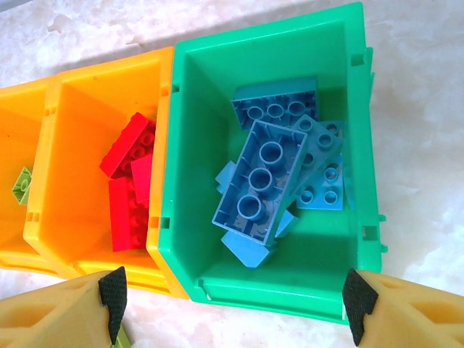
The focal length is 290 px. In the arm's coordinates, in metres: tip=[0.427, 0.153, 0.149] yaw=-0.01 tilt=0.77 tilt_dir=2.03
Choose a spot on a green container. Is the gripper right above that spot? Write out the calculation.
Green container: pixel (300, 280)
Spot straight below the gripper: (304, 260)
Error right in the picture: about 0.002 m
Error up in the picture: about -0.011 m
Picture right, in the arm's axes = (cos(yaw), sin(yaw)) = (cos(-0.01), sin(-0.01)) = (1.000, -0.010)
Picture up, in the arm's axes = (-sin(yaw), cos(yaw)) = (0.010, 1.000)
Move = error right * picture right + error up * picture up = 0.002 * (1.000, -0.010) + (-0.011) * (0.010, 1.000) = (0.002, -0.011) m
Target = tip + move = (0.427, 0.153) + (0.002, -0.011) = (0.429, 0.142) m
Length of the move = sqrt(0.002^2 + (-0.011)^2) = 0.011 m
Lined up (within 0.02 m)? 0.011 < 0.02, so yes
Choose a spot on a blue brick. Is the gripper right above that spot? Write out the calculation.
Blue brick: pixel (279, 103)
Spot straight below the gripper: (304, 260)
Error right in the picture: about -0.007 m
Error up in the picture: about 0.115 m
Picture right, in the arm's axes = (cos(yaw), sin(yaw)) = (cos(-0.01), sin(-0.01)) = (1.000, -0.010)
Picture up, in the arm's axes = (-sin(yaw), cos(yaw)) = (0.010, 1.000)
Move = error right * picture right + error up * picture up = -0.007 * (1.000, -0.010) + 0.115 * (0.010, 1.000) = (-0.006, 0.115) m
Target = tip + move = (0.427, 0.153) + (-0.006, 0.115) = (0.421, 0.268) m
Length of the move = sqrt((-0.006)^2 + 0.115^2) = 0.115 m
Lined up (within 0.02 m)? 0.115 >= 0.02, so no
